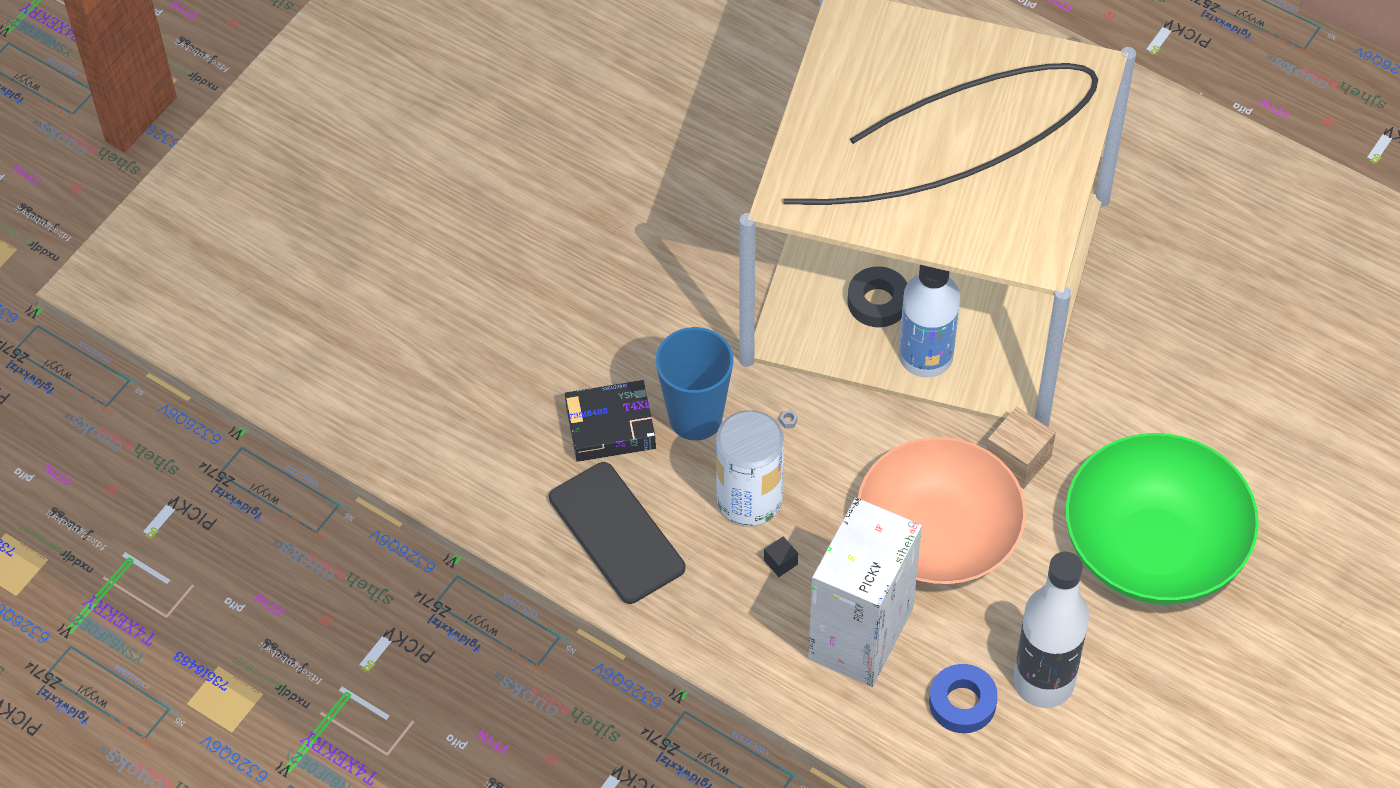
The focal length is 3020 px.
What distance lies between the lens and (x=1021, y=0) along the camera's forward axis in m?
4.377

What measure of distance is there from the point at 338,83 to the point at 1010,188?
816 mm

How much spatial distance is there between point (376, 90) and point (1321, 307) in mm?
1047

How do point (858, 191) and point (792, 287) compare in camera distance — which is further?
point (792, 287)

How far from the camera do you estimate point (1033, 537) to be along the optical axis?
3.015 m

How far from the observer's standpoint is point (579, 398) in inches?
121.09

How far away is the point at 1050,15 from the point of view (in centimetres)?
436.2

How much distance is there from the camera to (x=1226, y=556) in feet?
9.777

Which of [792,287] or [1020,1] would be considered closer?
[792,287]

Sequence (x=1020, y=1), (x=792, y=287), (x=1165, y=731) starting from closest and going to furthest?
(x=1165, y=731) → (x=792, y=287) → (x=1020, y=1)

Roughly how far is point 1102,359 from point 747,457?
43.2 cm

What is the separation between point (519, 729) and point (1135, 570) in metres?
1.049

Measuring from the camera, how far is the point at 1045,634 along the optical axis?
279.6cm

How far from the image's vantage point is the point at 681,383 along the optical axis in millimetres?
3079

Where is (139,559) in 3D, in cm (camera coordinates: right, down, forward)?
(-72.5, 21.4, 390.4)

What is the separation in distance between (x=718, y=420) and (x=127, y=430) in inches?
48.23

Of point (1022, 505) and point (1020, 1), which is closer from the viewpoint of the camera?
point (1022, 505)

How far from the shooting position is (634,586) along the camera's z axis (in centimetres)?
298.1

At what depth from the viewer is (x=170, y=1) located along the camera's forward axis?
4392mm

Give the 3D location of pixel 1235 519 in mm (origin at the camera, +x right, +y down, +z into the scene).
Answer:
(531, 124, 2993)

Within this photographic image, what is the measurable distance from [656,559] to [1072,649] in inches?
17.16

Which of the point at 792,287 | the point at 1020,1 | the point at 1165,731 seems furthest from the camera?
the point at 1020,1

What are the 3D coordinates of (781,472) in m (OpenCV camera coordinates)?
(0.080, 0.077, 2.973)
